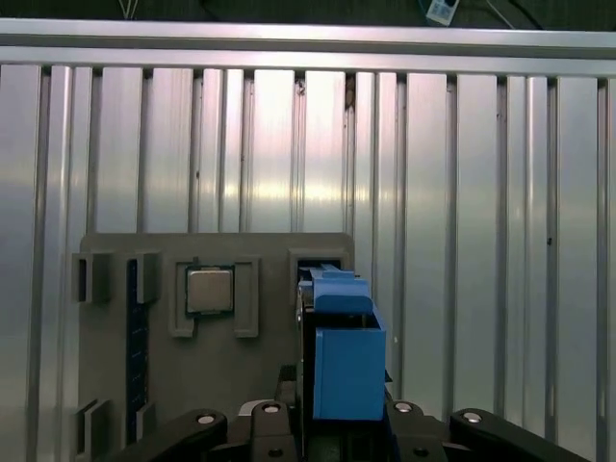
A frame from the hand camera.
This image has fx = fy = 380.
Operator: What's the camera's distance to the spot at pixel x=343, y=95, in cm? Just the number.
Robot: 29.9
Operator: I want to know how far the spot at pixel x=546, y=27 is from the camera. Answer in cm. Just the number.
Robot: 115.3
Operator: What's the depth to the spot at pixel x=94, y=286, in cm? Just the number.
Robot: 26.7
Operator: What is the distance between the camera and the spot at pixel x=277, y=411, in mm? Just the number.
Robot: 111
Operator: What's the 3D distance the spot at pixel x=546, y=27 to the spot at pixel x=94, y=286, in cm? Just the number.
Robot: 141.9
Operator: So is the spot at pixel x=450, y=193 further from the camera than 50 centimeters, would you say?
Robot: no
